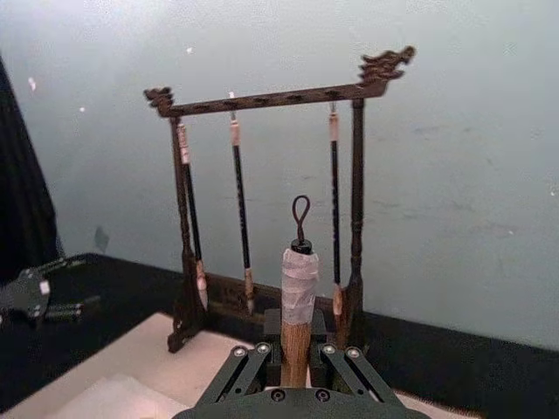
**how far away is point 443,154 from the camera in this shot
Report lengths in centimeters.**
It's about 44.8 cm away.

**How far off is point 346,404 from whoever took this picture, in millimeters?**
Close to 97 mm.

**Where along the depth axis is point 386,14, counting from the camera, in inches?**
17.2 in.

